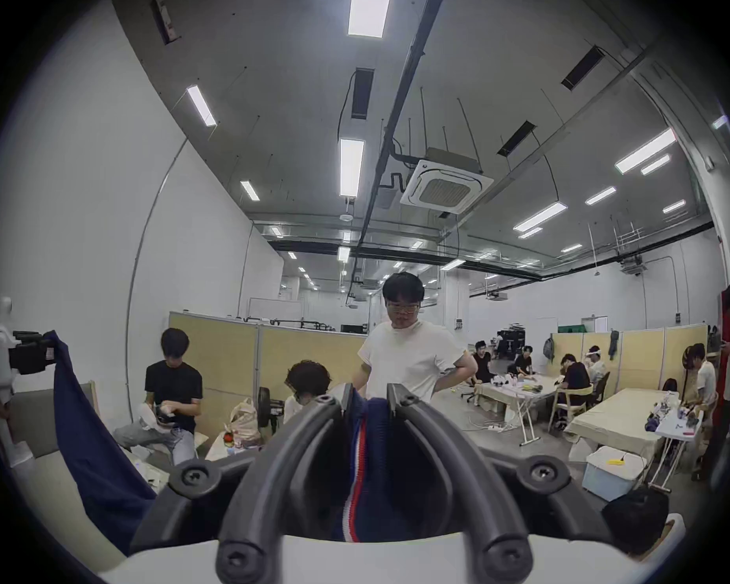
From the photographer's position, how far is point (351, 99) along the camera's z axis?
121.95 inches

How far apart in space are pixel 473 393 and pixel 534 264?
6.624m

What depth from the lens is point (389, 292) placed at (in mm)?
1072

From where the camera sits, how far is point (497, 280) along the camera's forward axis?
782.4 centimetres

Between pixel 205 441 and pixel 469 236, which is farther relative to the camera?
pixel 469 236

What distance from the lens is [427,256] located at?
676.2 centimetres

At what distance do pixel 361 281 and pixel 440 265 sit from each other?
8.367 feet

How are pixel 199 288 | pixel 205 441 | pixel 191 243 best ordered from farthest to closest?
pixel 199 288 > pixel 191 243 > pixel 205 441

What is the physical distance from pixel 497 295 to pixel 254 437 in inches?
343.00

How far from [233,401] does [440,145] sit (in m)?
5.403

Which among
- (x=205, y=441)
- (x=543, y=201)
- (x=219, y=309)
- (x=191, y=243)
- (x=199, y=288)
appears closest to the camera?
(x=205, y=441)

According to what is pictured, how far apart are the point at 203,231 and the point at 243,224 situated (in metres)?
1.205

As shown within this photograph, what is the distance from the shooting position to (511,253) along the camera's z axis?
7.414m

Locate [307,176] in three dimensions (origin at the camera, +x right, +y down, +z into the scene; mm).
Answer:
(-1550, -3106, 5394)

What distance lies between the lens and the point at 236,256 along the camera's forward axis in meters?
3.203

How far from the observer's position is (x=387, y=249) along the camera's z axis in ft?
22.298

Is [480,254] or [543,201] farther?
[480,254]

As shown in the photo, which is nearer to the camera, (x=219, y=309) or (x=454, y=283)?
(x=219, y=309)

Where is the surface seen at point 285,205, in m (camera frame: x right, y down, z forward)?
(-2.625, -2.851, 6.716)

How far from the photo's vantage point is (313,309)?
680.2 cm

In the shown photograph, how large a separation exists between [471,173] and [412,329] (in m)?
2.277

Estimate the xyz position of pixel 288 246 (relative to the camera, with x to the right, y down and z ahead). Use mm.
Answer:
(-2305, -1371, 6399)

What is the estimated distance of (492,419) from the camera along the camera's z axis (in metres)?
2.906
